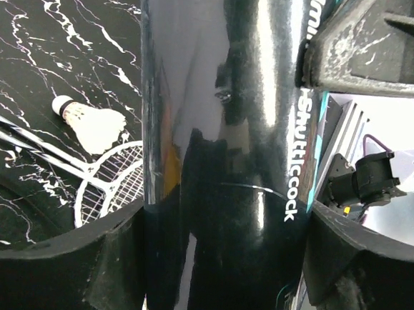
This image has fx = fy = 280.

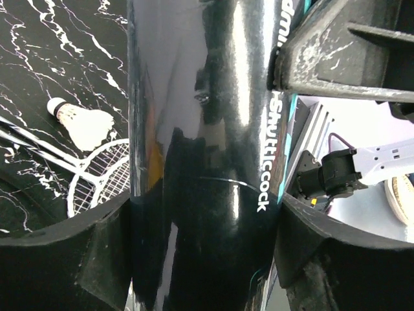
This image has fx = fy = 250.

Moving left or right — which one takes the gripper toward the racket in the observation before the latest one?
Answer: left
